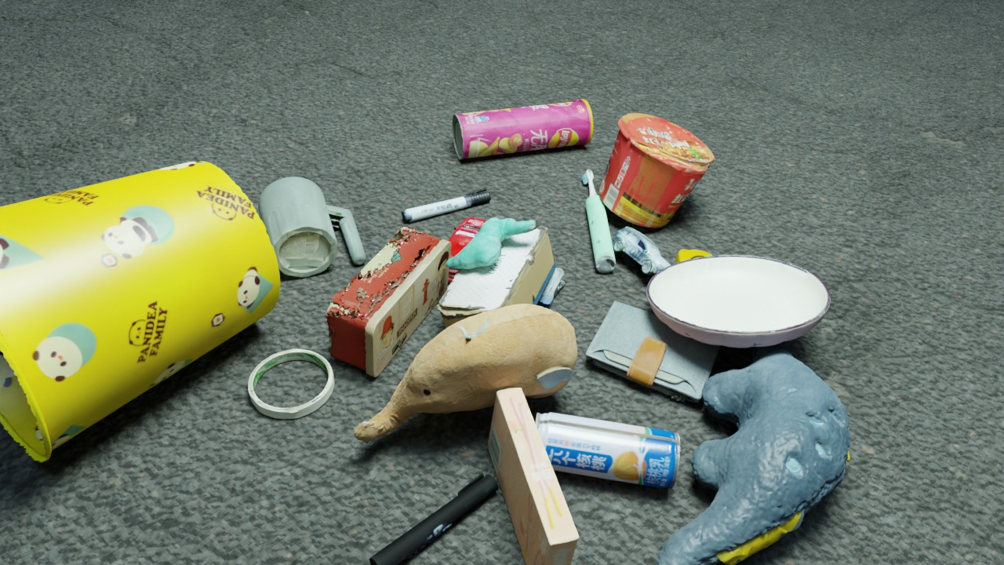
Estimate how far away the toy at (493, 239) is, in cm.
82.6
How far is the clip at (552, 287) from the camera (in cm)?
87.5
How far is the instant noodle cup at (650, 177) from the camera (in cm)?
97.9
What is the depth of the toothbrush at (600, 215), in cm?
98.9
